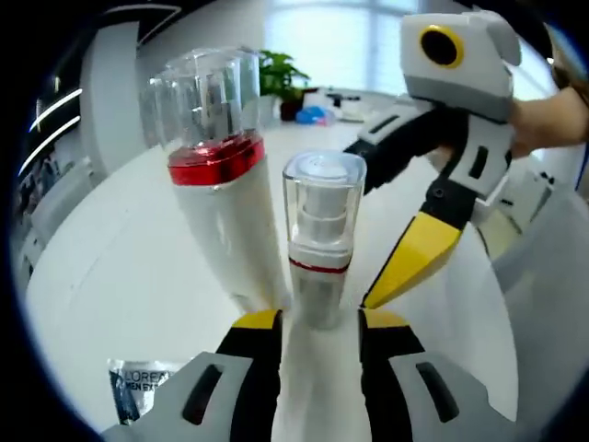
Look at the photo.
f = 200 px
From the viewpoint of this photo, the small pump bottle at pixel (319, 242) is 74 millimeters away.
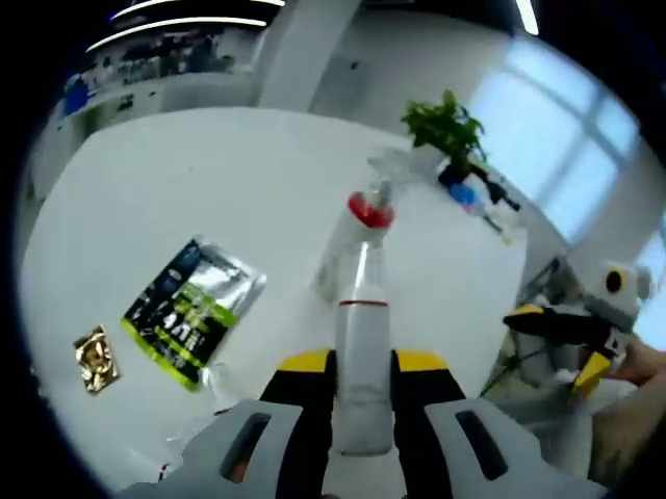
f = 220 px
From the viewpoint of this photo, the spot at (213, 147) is 410 millimeters away.
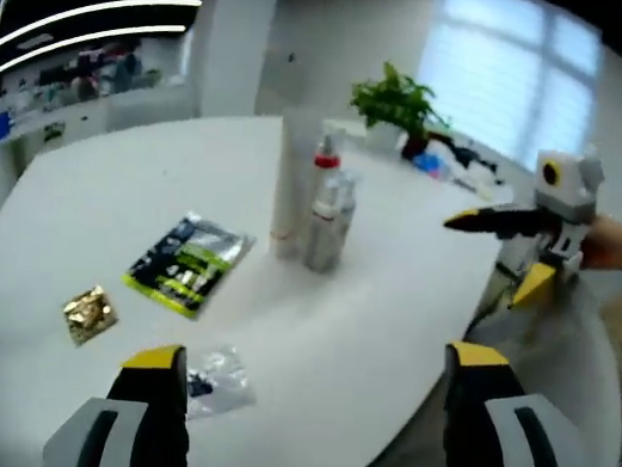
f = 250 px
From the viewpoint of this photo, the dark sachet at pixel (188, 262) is 285 millimeters away.
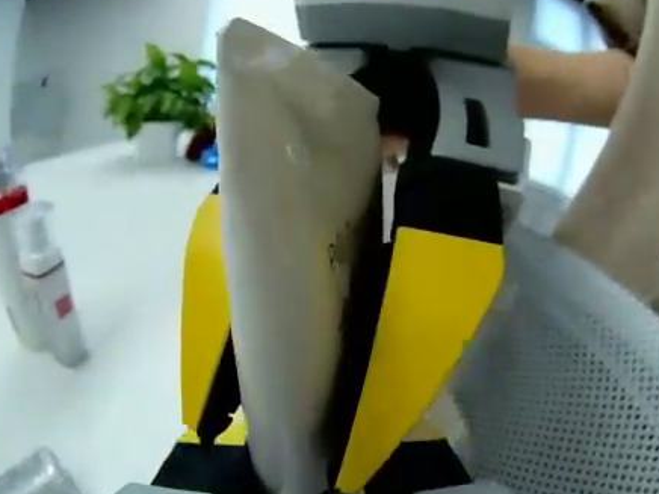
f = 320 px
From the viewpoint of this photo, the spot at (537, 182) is 2056 millimeters away.
